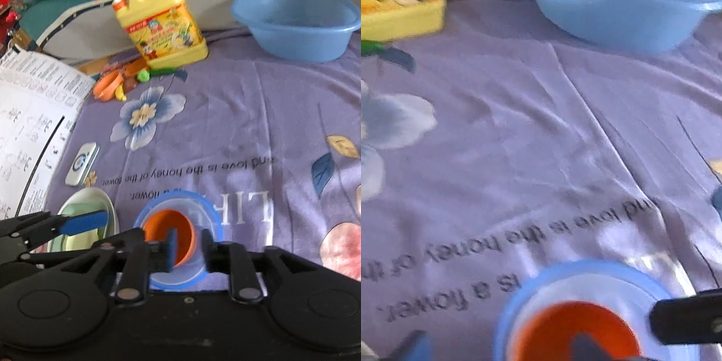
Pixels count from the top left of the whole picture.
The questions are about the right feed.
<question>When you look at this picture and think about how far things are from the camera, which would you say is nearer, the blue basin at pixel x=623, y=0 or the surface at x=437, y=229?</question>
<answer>The surface at x=437, y=229, by the look of it.</answer>
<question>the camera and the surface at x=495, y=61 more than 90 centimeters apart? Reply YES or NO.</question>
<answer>NO</answer>
